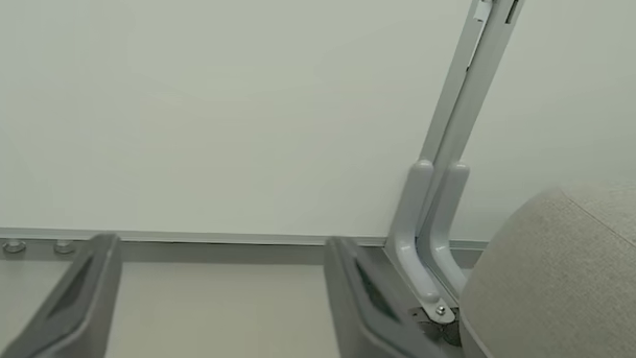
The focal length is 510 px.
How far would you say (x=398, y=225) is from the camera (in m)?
0.95

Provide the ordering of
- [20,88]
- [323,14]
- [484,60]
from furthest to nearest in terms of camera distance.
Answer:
[484,60]
[323,14]
[20,88]

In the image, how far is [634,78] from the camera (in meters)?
0.96

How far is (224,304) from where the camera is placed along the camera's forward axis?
822 millimetres

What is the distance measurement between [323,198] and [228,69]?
281mm

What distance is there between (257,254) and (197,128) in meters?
0.31

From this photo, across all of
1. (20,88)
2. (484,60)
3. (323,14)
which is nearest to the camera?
(20,88)

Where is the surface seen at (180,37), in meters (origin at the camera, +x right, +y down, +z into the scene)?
(-0.187, -0.196, 0.695)

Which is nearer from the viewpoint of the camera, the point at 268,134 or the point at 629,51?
the point at 268,134

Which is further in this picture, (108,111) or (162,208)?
(162,208)

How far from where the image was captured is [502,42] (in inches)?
33.58

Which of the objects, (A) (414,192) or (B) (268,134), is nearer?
(B) (268,134)

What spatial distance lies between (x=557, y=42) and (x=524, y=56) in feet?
0.17

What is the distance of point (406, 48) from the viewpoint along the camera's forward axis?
0.81 meters

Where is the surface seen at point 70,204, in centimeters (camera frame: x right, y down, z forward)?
(-38.9, 3.6, 75.4)

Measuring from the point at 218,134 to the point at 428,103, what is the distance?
33.3 cm

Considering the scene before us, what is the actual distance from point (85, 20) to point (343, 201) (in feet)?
1.65

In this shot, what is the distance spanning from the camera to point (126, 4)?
0.65 metres

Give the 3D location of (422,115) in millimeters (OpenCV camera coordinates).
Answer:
(160, -99, 874)

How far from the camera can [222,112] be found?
763 mm

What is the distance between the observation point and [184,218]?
2.717ft

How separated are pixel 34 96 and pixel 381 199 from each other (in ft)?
1.93

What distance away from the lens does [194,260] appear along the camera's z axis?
2.986 ft
